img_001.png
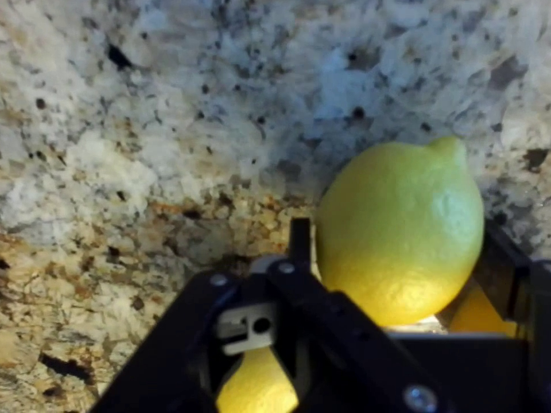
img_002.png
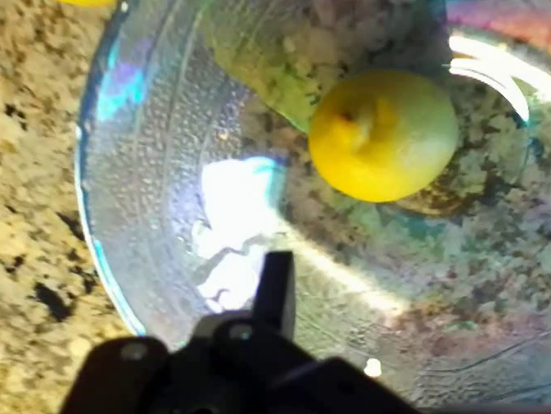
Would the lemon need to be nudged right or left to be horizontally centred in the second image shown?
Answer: left
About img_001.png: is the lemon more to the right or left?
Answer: right
